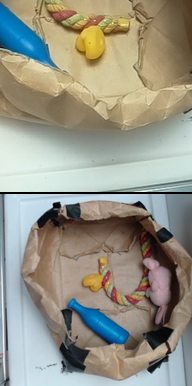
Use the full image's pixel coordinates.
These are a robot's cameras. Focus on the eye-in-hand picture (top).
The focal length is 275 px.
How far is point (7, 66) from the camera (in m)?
0.194
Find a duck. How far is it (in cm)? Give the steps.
Pixel: (91, 42)
Opposite edges: (81, 32), (103, 52)
Apparent size = sqrt((103 - 81)^2 + (52 - 32)^2) = 30 px
Real size ≈ 3.1 cm
Depth = focal length * real size / apparent size = 275 * 3.1 / 30 = 28.4 cm
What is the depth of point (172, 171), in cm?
30.0
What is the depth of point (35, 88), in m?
0.196
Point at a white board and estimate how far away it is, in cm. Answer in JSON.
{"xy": [87, 150], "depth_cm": 30.2}
